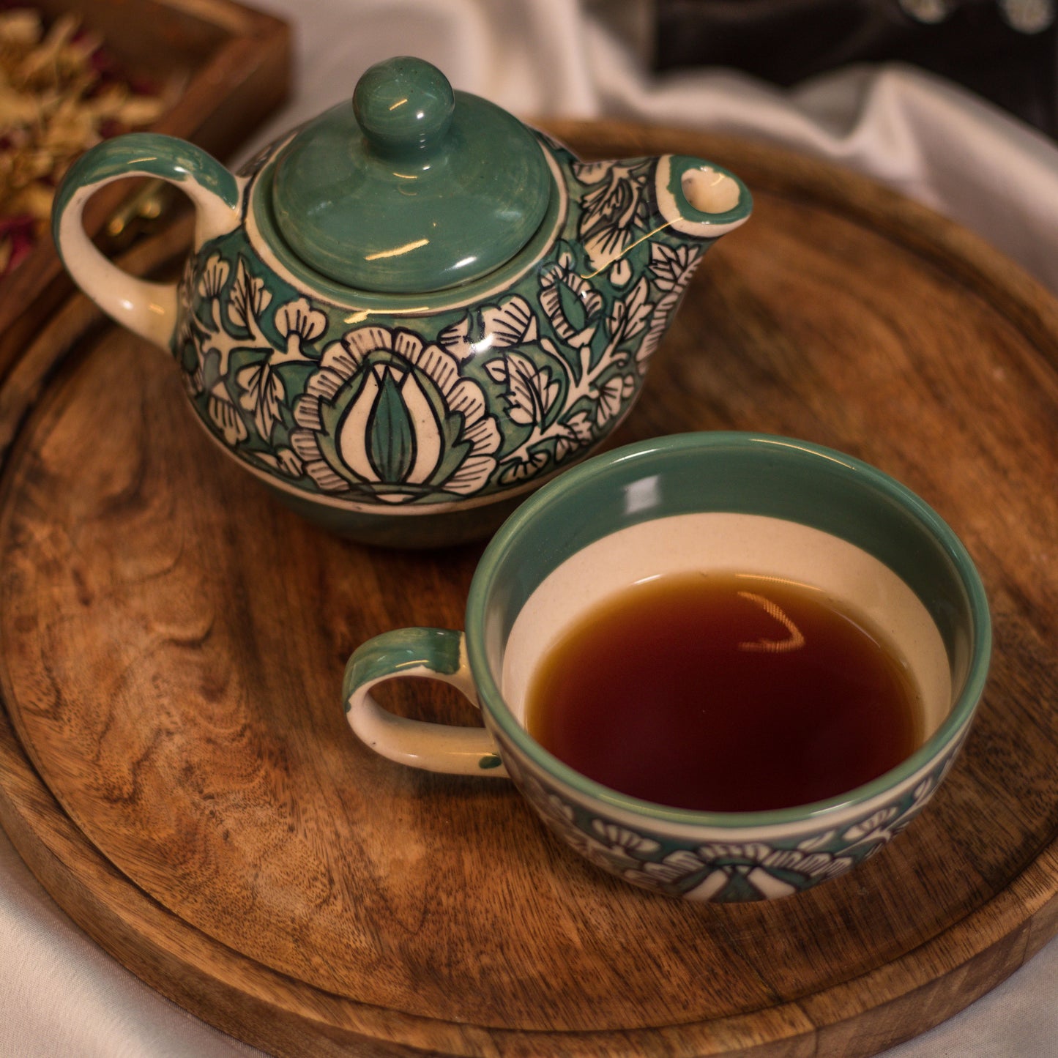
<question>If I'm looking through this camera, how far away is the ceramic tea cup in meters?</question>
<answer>0.44m.</answer>
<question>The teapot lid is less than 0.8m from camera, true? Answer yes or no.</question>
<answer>Yes.</answer>
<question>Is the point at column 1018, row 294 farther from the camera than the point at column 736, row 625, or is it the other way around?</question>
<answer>The point at column 1018, row 294.</answer>
